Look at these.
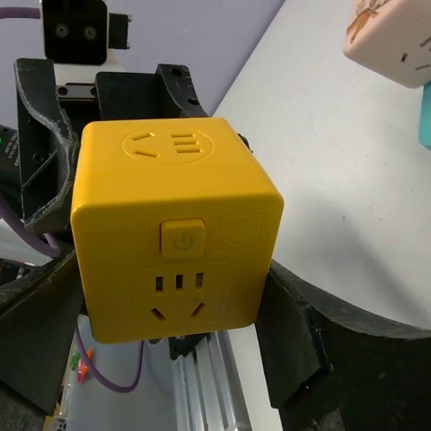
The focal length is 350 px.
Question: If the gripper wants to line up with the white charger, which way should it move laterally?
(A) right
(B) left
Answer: A

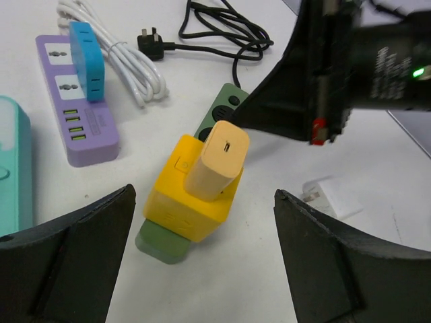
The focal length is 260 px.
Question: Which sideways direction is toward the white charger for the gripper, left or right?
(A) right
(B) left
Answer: A

